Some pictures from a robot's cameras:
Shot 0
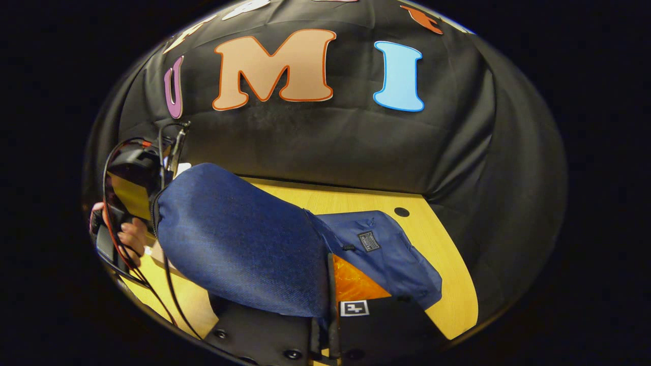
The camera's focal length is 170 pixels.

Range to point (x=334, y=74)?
0.342 meters
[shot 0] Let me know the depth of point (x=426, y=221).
0.436 meters
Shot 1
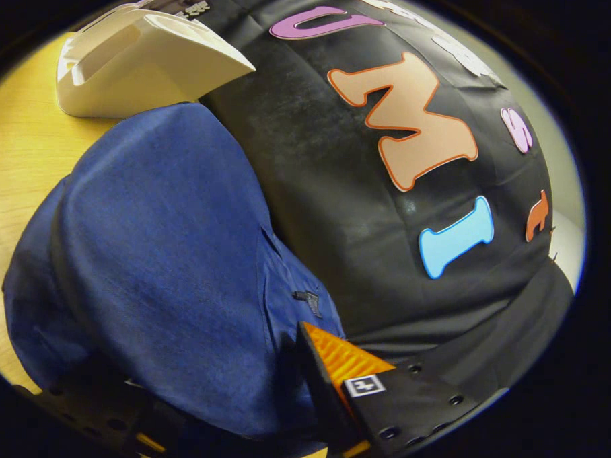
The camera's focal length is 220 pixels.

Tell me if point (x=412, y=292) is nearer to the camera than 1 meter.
Yep
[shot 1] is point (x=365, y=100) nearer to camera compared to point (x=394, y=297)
Yep
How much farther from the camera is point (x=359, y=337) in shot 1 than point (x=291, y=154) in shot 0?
0.086 meters
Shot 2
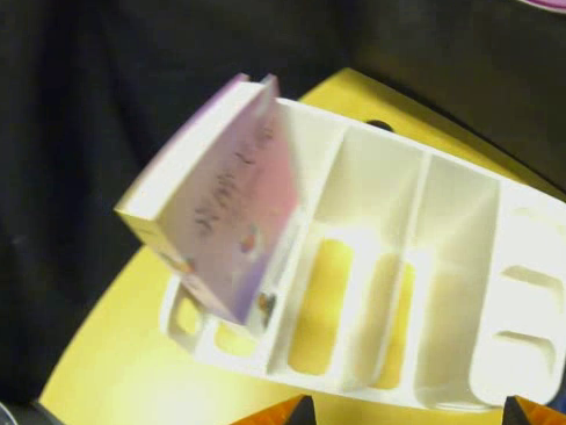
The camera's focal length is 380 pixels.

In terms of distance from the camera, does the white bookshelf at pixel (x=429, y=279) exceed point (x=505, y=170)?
Nope
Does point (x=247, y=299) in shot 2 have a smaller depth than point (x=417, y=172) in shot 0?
Yep
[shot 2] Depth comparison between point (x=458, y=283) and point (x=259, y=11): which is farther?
Point (x=259, y=11)
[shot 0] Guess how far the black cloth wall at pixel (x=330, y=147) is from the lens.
0.485 meters
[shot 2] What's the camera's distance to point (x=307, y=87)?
0.732 meters
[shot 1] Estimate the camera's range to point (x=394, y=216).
0.487 meters
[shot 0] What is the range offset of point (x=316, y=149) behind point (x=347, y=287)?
0.401 meters
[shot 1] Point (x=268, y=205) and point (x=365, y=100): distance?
0.378 meters
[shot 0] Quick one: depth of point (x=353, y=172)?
0.538 meters
